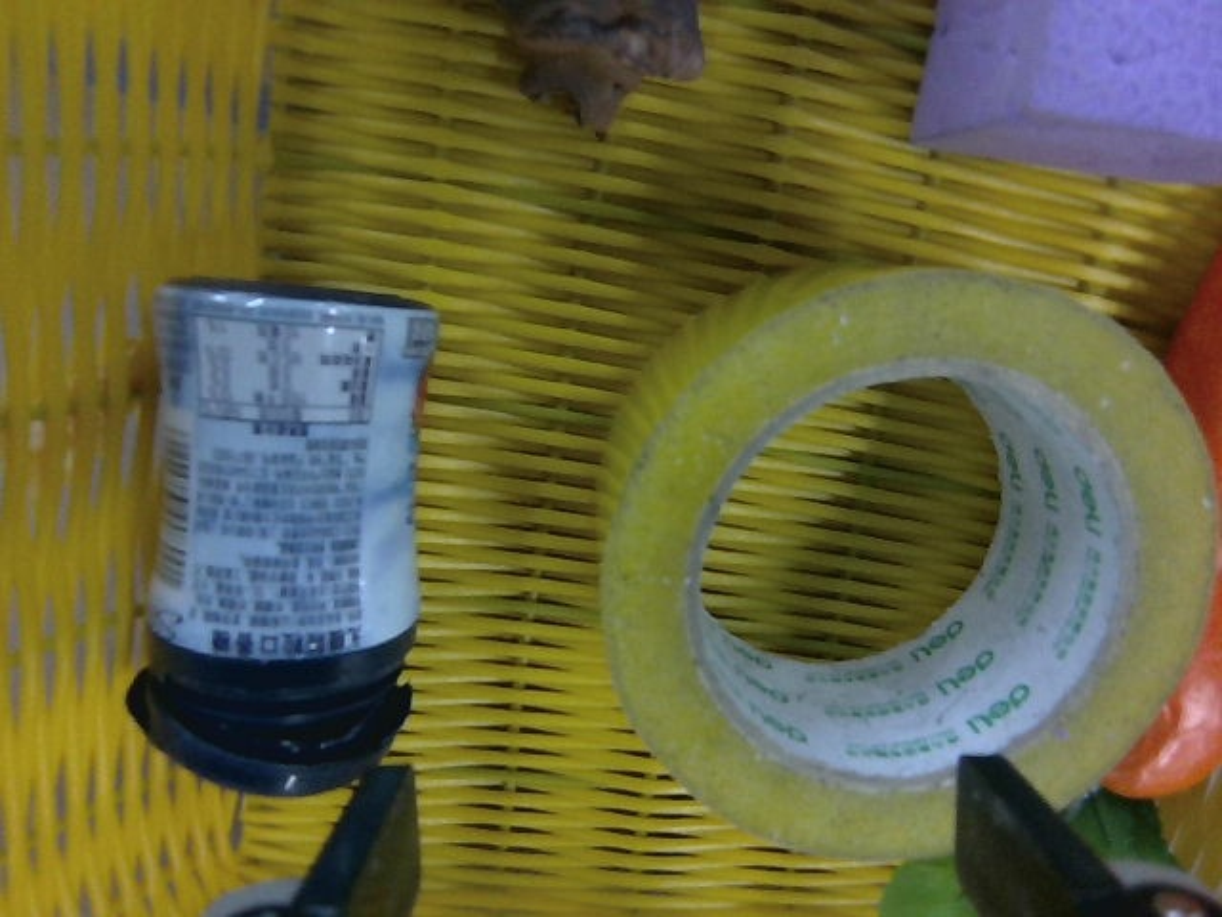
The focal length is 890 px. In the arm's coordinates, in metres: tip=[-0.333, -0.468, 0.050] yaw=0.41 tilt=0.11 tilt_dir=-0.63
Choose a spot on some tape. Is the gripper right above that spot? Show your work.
Tape: at (1058, 654)
Going straight down, the gripper lands at: (680, 778)
Offset right in the picture ≈ 0.074 m
Offset up in the picture ≈ 0.016 m
Picture right, in the arm's axes = (cos(yaw), sin(yaw)) = (cos(0.41), sin(0.41)) = (0.917, 0.399)
Picture up, in the arm's axes = (-sin(yaw), cos(yaw)) = (-0.399, 0.917)
Move = offset right × picture right + offset up × picture up = 0.074 × (0.917, 0.399) + 0.016 × (-0.399, 0.917) = (0.061, 0.044) m
New position = tip + move = (-0.333, -0.468) + (0.061, 0.044) = (-0.272, -0.424) m
Length of the move = √(0.061² + 0.044²) = 0.075 m
Lined up (within 0.02 m)? 0.075 ≥ 0.02, so no
